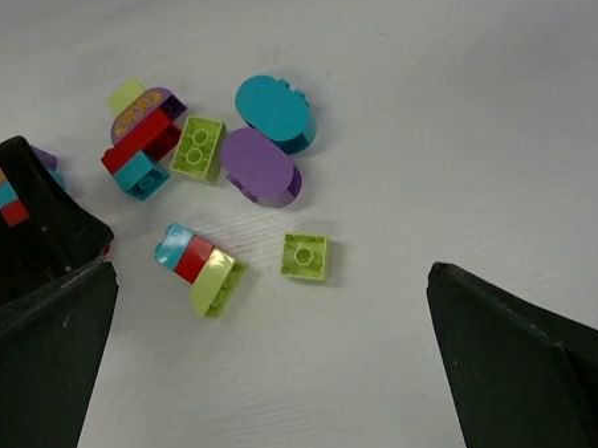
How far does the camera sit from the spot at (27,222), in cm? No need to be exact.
33 cm from the camera.
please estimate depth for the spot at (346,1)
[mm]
About 423 mm from the camera.
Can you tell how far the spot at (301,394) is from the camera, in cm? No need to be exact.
It's roughly 37 cm from the lens.
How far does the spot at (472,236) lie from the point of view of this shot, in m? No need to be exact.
Depth: 0.37 m.
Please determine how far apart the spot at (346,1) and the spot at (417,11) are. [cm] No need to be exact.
Somewhere around 6 cm.
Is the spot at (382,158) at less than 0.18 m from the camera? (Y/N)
N
